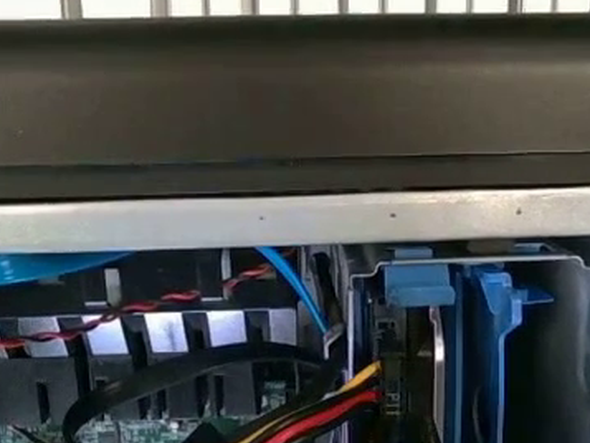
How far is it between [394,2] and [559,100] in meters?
0.180

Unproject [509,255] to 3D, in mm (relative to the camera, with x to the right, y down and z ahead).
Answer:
(53, 8, 157)

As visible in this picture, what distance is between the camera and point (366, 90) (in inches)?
5.40

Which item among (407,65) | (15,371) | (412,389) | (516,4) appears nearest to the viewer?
(407,65)

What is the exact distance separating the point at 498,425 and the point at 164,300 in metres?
0.109

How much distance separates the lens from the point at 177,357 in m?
0.227

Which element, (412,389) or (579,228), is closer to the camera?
(579,228)

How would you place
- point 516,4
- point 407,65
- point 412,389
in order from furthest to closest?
point 516,4 > point 412,389 > point 407,65

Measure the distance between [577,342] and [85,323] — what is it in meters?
0.160

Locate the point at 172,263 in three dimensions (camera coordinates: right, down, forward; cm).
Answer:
(-3.9, 1.4, 21.0)

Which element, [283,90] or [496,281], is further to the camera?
[496,281]

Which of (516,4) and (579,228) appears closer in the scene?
(579,228)

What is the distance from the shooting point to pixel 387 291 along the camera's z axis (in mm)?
157

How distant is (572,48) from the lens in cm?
13.7

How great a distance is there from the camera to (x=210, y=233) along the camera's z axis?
14.3 cm

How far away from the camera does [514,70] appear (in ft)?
0.448

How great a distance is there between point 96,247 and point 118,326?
0.084 meters

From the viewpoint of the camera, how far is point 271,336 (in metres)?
0.223

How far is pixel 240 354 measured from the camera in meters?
0.223

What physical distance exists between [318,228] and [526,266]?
8.7 cm

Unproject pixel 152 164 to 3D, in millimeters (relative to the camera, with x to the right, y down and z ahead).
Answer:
(-30, -12, 141)

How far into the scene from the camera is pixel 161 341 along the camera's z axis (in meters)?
0.225

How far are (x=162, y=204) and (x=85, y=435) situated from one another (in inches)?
8.48
